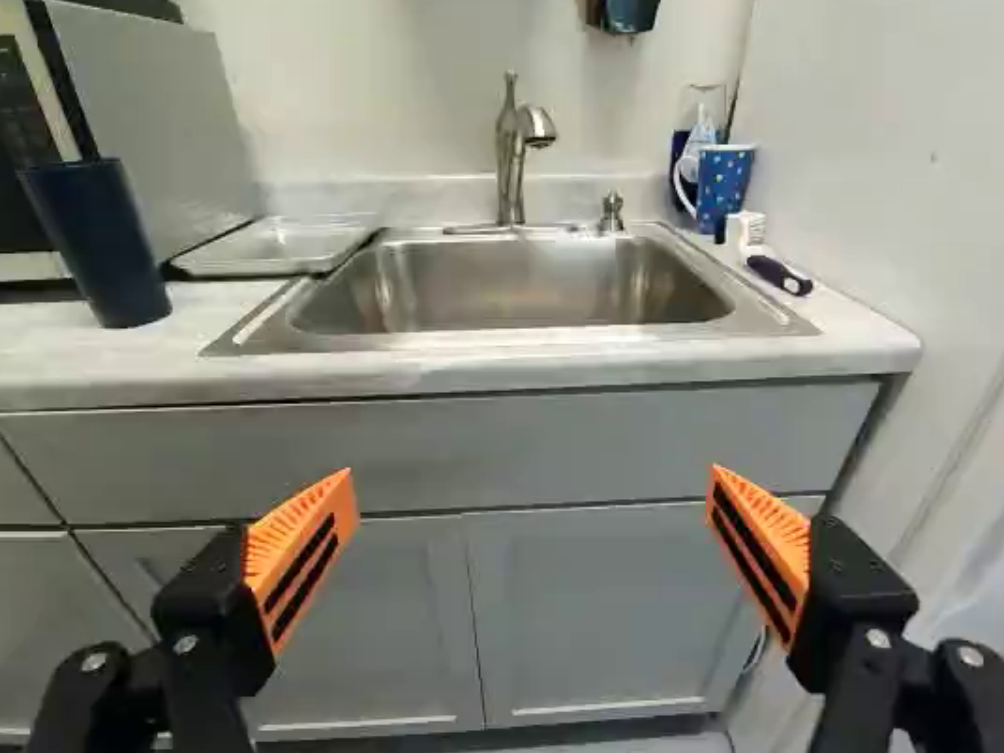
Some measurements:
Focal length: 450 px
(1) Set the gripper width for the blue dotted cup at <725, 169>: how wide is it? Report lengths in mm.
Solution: 74 mm, roughly.
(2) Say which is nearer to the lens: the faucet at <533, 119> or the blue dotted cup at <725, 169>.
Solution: The faucet is closer.
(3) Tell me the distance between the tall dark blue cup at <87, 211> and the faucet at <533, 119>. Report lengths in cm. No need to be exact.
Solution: Roughly 49 cm.
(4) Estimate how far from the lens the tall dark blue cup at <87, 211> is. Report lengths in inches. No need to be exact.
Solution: 16 in.
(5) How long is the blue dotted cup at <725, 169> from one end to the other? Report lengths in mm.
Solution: around 143 mm
